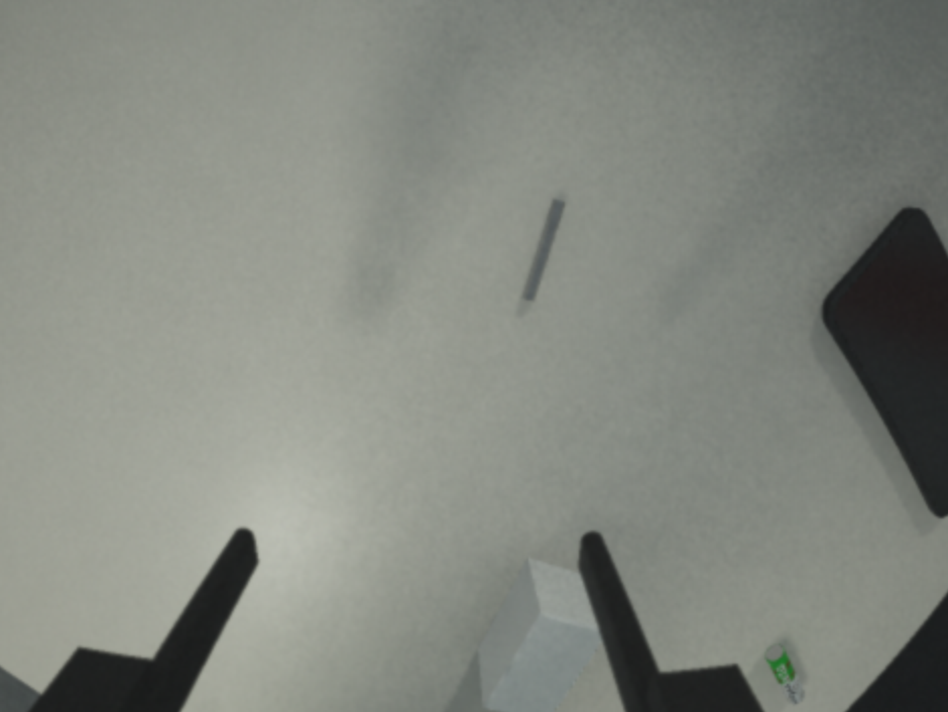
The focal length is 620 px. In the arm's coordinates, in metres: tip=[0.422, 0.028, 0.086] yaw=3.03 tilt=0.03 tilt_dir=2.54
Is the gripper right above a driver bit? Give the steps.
Driver bit: pixel (543, 251)
Spot straight below the gripper: (422, 449)
Offset right in the image ≈ 0.041 m
Offset up in the image ≈ 0.072 m
Image right, in the arm's axes = (cos(yaw), sin(yaw)) = (cos(3.03), sin(3.03)) = (-0.994, 0.111)
Image up, in the arm's axes = (-sin(yaw), cos(yaw)) = (-0.111, -0.994)
Move = offset right × image right + offset up × image up = 0.041 × (-0.994, 0.111) + 0.072 × (-0.111, -0.994) = (-0.049, -0.067) m
New position = tip + move = (0.422, 0.028) + (-0.049, -0.067) = (0.373, -0.039) m
Distance to move = √((-0.049)² + (-0.067)²) = 0.083 m
Lined up (within 0.02 m)? 0.083 ≥ 0.02, so no
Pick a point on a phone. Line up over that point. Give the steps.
Phone: pixel (922, 360)
Spot straight below the gripper: (422, 449)
Offset right in the image ≈ 0.211 m
Offset up in the image ≈ 0.039 m
Image right, in the arm's axes = (cos(yaw), sin(yaw)) = (cos(3.03), sin(3.03)) = (-0.994, 0.111)
Image up, in the arm's axes = (-sin(yaw), cos(yaw)) = (-0.111, -0.994)
Move = offset right × image right + offset up × image up = 0.211 × (-0.994, 0.111) + 0.039 × (-0.111, -0.994) = (-0.214, -0.015) m
New position = tip + move = (0.422, 0.028) + (-0.214, -0.015) = (0.208, 0.013) m
Distance to move = √((-0.214)² + (-0.015)²) = 0.215 m
Lined up before the move (within 0.02 m)? 0.215 ≥ 0.02, so no
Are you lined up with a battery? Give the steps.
Battery: pixel (785, 674)
Spot straight below the gripper: (422, 449)
Offset right in the image ≈ 0.175 m
Offset up in the image ≈ -0.119 m
Image right, in the arm's axes = (cos(yaw), sin(yaw)) = (cos(3.03), sin(3.03)) = (-0.994, 0.111)
Image up, in the arm's axes = (-sin(yaw), cos(yaw)) = (-0.111, -0.994)
Move = offset right × image right + offset up × image up = 0.175 × (-0.994, 0.111) + (-0.119) × (-0.111, -0.994) = (-0.161, 0.138) m
New position = tip + move = (0.422, 0.028) + (-0.161, 0.138) = (0.261, 0.166) m
Distance to move = √((-0.161)² + 0.138²) = 0.212 m
Lined up (within 0.02 m)? 0.212 ≥ 0.02, so no
